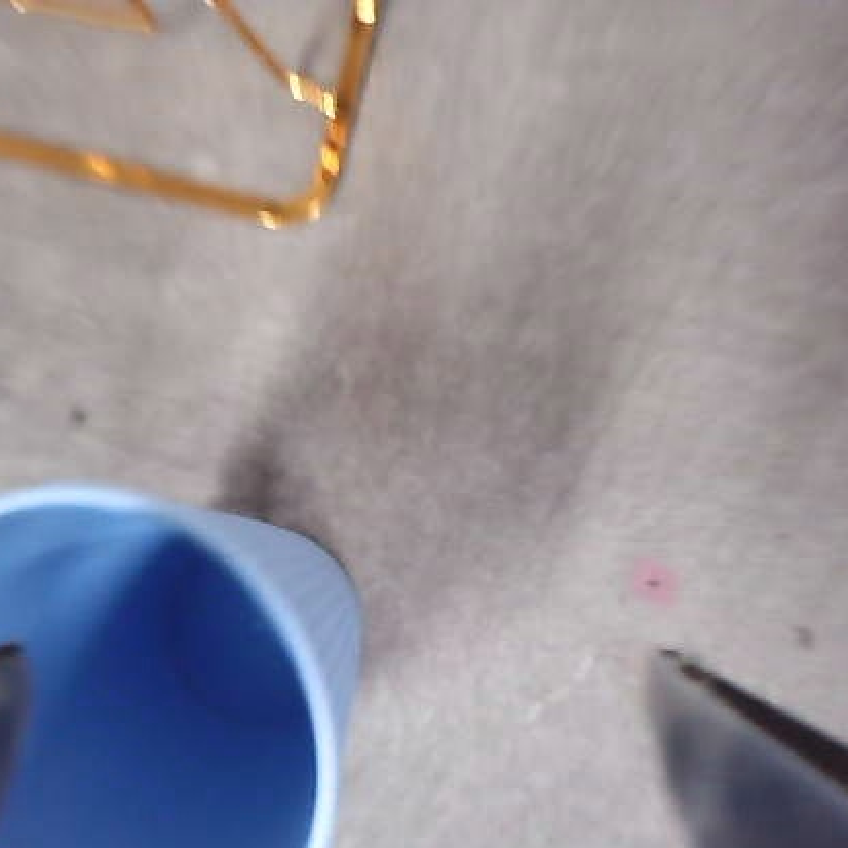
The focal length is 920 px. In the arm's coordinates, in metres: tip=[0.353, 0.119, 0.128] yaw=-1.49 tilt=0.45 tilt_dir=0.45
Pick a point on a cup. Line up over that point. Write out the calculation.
Cup: at (189, 637)
Going straight down, the gripper lands at: (421, 607)
Error right in the picture ≈ -0.061 m
Error up in the picture ≈ -0.009 m
Picture right, in the arm's axes = (cos(yaw), sin(yaw)) = (cos(-1.49), sin(-1.49)) = (0.081, -0.997)
Picture up, in the arm's axes = (-sin(yaw), cos(yaw)) = (0.997, 0.081)
Move = error right * picture right + error up * picture up = -0.061 * (0.081, -0.997) + (-0.009) * (0.997, 0.081) = (-0.014, 0.060) m
New position = tip + move = (0.353, 0.119) + (-0.014, 0.060) = (0.339, 0.179) m
Distance to move = sqrt((-0.014)^2 + 0.060^2) = 0.062 m
Lined up to begin with (within 0.02 m)? 0.062 >= 0.02, so no
